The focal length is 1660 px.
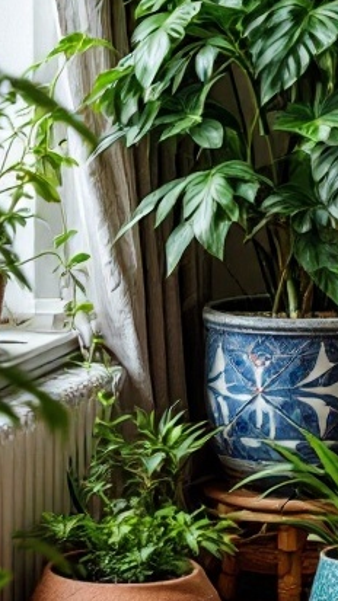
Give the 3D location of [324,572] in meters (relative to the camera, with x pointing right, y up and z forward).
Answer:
(0.27, -0.48, 2.98)

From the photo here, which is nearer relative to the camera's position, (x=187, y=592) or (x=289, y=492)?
(x=187, y=592)

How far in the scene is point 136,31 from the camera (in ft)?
9.88

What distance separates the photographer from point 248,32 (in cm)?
301

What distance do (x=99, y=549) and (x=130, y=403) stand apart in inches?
19.6

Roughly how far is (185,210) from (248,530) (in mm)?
734

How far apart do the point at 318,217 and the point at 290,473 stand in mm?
498

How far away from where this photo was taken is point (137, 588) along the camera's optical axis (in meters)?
2.68

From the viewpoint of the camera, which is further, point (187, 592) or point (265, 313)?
point (265, 313)

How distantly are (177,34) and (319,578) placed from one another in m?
1.00

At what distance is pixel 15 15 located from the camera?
314 cm

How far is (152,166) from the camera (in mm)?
3383

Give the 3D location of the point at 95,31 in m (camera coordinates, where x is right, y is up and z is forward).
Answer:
(-0.14, 0.51, 3.11)

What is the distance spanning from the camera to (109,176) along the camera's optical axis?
316cm

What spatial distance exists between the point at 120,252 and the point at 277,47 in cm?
50

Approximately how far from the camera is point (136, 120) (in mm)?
3101

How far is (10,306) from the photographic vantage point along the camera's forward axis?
10.7 feet

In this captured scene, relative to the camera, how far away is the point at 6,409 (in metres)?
1.69

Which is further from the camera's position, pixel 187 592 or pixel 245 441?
pixel 245 441

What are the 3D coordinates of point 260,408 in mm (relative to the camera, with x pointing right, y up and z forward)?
(173, -203, 3188)

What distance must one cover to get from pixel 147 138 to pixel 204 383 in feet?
1.73
